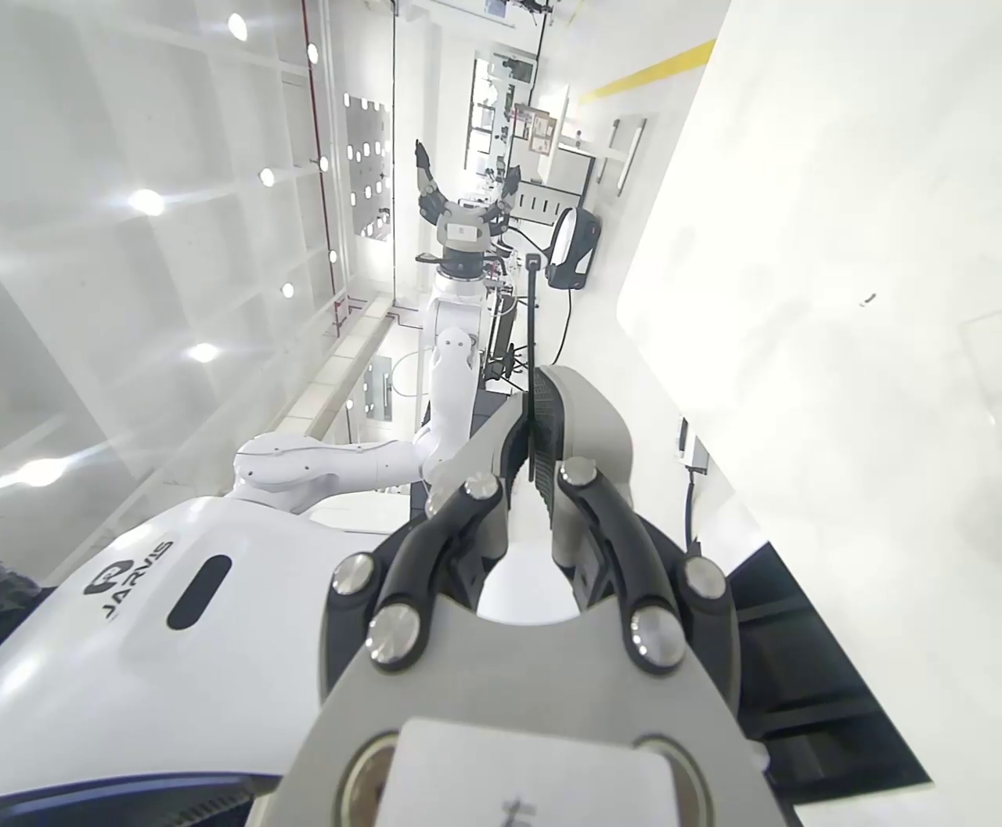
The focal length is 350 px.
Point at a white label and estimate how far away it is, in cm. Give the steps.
Pixel: (532, 776)
Opposite edges: (390, 774), (673, 774)
Span in the image = 673 - 390 = 283 px
Real span ≈ 3.6 cm
Distance = focal length × real span / span in the image = 350 × 3.6 / 283 = 4.5 cm
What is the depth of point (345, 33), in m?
6.119
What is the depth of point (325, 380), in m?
6.546
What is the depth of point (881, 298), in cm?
26.3
